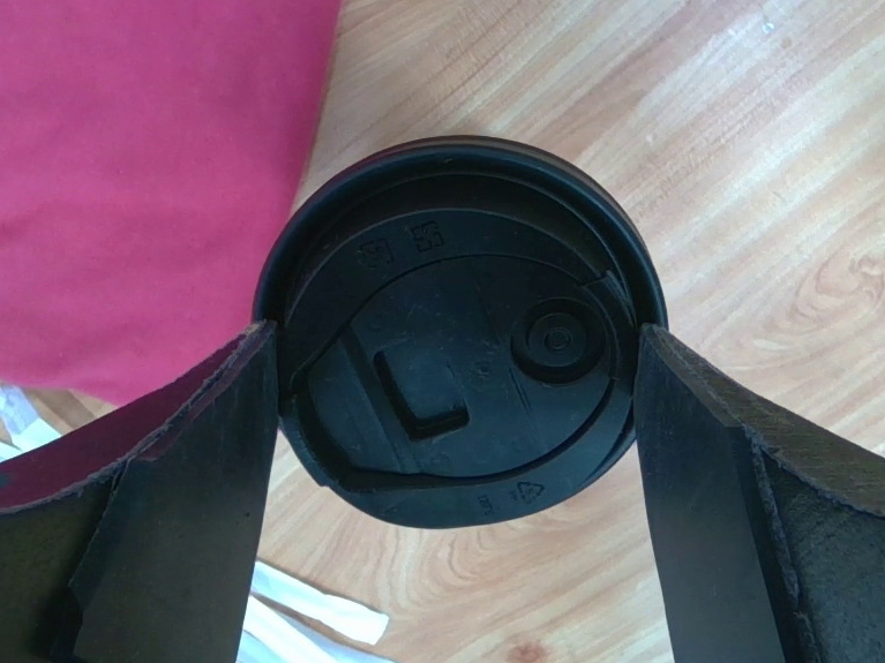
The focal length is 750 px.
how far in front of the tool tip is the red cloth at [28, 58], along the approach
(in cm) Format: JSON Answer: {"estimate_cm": 10.3}
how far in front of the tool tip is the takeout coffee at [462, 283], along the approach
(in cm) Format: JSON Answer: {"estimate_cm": 0.6}
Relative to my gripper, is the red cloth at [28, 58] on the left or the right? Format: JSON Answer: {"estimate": "left"}
